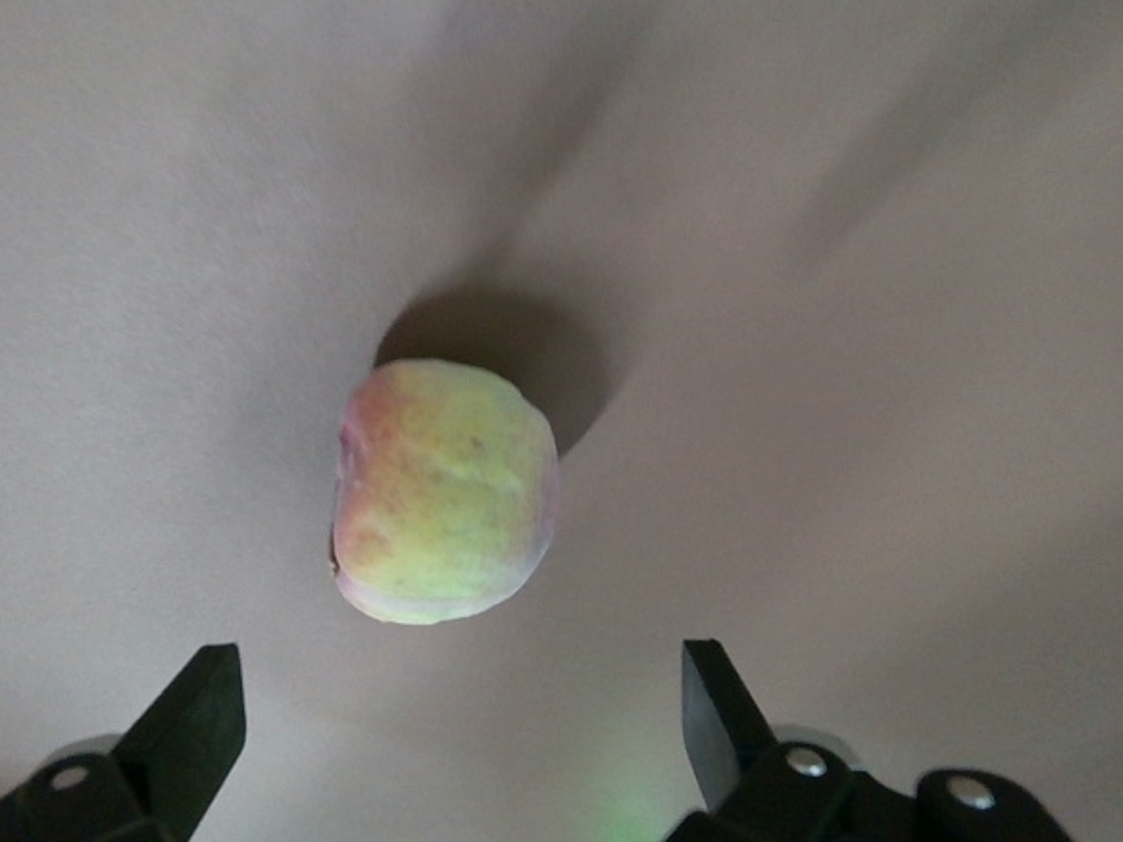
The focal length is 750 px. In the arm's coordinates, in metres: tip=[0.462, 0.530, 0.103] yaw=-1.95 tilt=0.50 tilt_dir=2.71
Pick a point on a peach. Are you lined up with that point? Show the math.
Peach: pixel (445, 491)
Spot straight below the gripper: (472, 530)
Gap right in the image ~ -0.007 m
Gap up in the image ~ 0.009 m
Image right, in the arm's axes = (cos(yaw), sin(yaw)) = (cos(-1.95), sin(-1.95)) = (-0.370, -0.929)
Image up, in the arm's axes = (-sin(yaw), cos(yaw)) = (0.929, -0.370)
Move = gap right * image right + gap up * image up = -0.007 * (-0.370, -0.929) + 0.009 * (0.929, -0.370) = (0.011, 0.003) m
Target = tip + move = (0.462, 0.530) + (0.011, 0.003) = (0.473, 0.533) m
Length of the move = sqrt(0.011**2 + 0.003**2) = 0.011 m
Lined up (within 0.02 m)? 0.011 < 0.02, so yes
